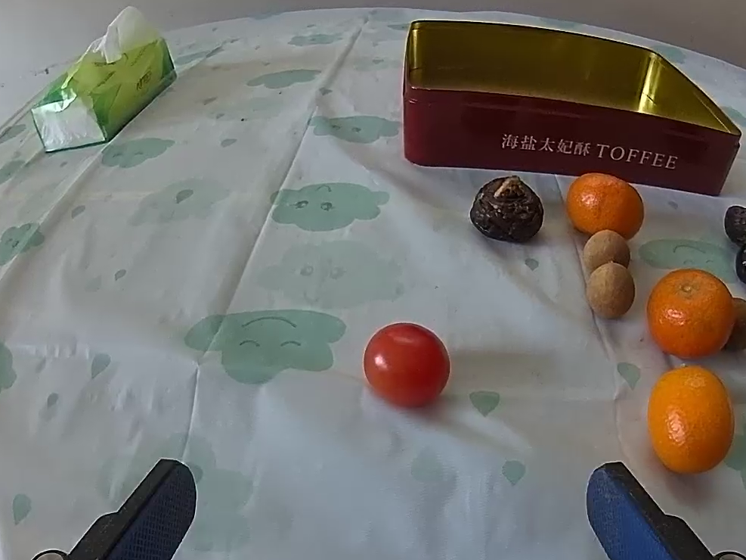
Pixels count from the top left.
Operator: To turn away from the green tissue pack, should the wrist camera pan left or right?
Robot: Right
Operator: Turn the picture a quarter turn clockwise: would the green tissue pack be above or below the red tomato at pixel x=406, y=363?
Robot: Above
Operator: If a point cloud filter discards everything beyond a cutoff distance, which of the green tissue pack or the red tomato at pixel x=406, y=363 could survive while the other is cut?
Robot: The red tomato
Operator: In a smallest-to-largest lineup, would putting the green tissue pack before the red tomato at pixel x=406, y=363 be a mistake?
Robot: Yes
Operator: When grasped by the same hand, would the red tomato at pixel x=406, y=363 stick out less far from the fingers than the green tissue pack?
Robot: Yes
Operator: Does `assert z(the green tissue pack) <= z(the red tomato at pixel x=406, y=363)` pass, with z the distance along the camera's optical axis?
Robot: No
